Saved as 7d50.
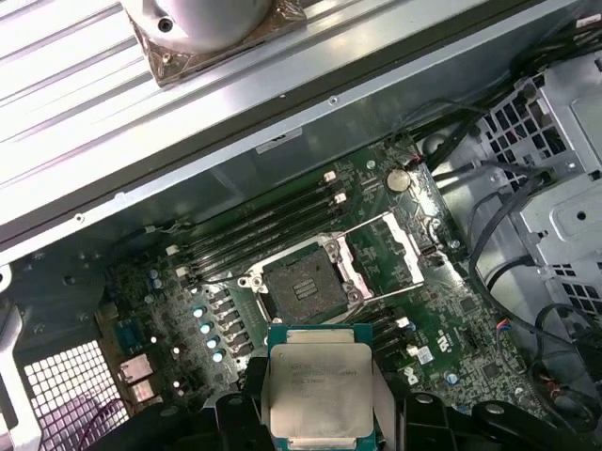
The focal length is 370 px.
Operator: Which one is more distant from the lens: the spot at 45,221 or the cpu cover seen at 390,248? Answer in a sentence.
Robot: Seen from the camera, of the spot at 45,221 and the cpu cover seen at 390,248 the further one is the cpu cover seen at 390,248.
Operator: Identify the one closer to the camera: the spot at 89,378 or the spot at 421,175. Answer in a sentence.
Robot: The spot at 89,378 and the spot at 421,175 differ in depth, and the closer of them is the spot at 89,378.
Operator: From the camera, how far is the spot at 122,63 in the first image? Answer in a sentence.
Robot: The spot at 122,63 in the first image is at a depth of 36.8 cm.
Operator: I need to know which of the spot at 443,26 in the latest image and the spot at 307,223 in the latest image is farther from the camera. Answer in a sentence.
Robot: For the spot at 443,26 in the latest image versus the spot at 307,223 in the latest image, the deeper object is the spot at 307,223 in the latest image.
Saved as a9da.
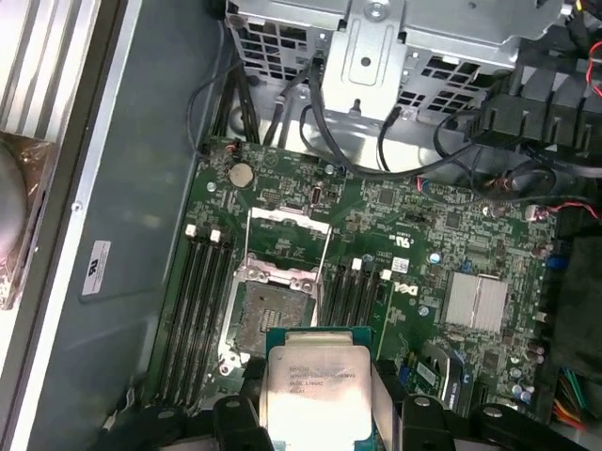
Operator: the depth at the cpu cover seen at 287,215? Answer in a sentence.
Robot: The cpu cover seen at 287,215 is at a depth of 31.2 cm.
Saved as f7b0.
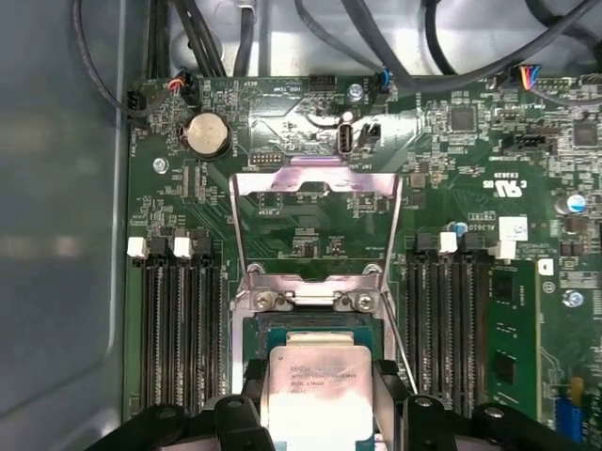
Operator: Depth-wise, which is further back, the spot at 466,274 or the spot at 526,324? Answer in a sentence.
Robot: Measured from the camera, the farther of the spot at 466,274 and the spot at 526,324 is the spot at 466,274.
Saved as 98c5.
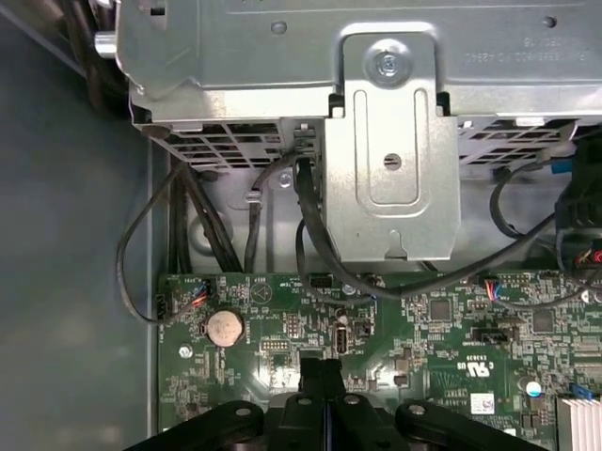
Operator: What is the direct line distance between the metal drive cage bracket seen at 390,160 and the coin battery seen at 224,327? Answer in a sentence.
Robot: The segment joining the metal drive cage bracket seen at 390,160 and the coin battery seen at 224,327 has a length of 13.1 cm.
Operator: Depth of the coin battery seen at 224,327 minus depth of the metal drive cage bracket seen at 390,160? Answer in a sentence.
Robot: Relative to the camera, the coin battery seen at 224,327 is deeper than the metal drive cage bracket seen at 390,160 by 7.2 cm.
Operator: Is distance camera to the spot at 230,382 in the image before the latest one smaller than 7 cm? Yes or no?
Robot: no
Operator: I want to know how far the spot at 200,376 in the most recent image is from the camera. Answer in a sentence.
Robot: Along the camera's viewing axis, the spot at 200,376 in the most recent image is 21.3 cm out.
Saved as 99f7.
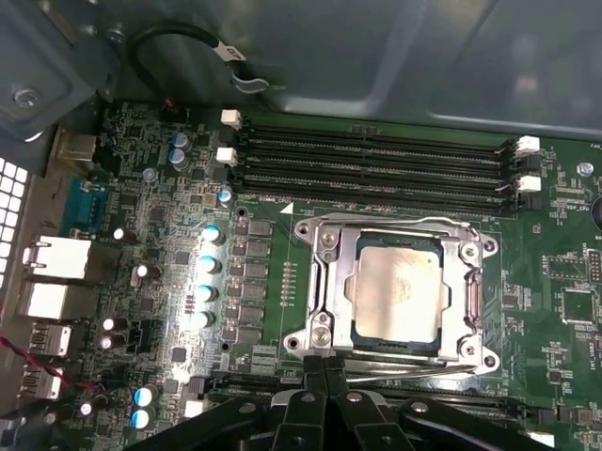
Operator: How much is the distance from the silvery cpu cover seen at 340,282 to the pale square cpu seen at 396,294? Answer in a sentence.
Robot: Between the silvery cpu cover seen at 340,282 and the pale square cpu seen at 396,294, the distance is 2.6 cm.
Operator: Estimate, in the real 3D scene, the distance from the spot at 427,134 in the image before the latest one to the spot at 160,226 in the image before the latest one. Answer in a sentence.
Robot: Going straight from the spot at 427,134 in the image before the latest one to the spot at 160,226 in the image before the latest one covers 16.0 cm.
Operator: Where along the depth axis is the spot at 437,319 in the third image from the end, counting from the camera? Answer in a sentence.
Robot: Measured from the camera, the spot at 437,319 in the third image from the end is 17.1 cm away.
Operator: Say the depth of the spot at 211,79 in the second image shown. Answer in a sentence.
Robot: The depth of the spot at 211,79 in the second image shown is 29.4 cm.
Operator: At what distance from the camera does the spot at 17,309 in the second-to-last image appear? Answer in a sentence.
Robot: The camera sees the spot at 17,309 in the second-to-last image at a depth of 11.4 cm.
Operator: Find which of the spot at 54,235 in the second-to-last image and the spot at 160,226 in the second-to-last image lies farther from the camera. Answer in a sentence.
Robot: Given the spot at 54,235 in the second-to-last image and the spot at 160,226 in the second-to-last image, the farther one from the lens is the spot at 160,226 in the second-to-last image.
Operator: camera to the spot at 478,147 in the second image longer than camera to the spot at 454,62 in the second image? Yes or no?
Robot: yes
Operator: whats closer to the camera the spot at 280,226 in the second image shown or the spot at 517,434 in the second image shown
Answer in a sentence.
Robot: Checking the spot at 280,226 in the second image shown against the spot at 517,434 in the second image shown, the one with less depth is the spot at 517,434 in the second image shown.
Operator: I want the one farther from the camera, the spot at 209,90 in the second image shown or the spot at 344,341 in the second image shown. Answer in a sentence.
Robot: Given the spot at 209,90 in the second image shown and the spot at 344,341 in the second image shown, the farther one from the lens is the spot at 209,90 in the second image shown.
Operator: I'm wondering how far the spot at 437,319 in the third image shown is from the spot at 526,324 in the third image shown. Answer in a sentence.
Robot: A string stretched from the spot at 526,324 in the third image shown to the spot at 437,319 in the third image shown would measure 3.7 cm.
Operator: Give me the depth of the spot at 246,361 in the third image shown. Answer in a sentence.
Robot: Looking through the camera, the spot at 246,361 in the third image shown is about 17.3 cm away.
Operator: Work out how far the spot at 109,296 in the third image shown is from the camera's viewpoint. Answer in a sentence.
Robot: Along the camera's viewing axis, the spot at 109,296 in the third image shown is 17.0 cm out.
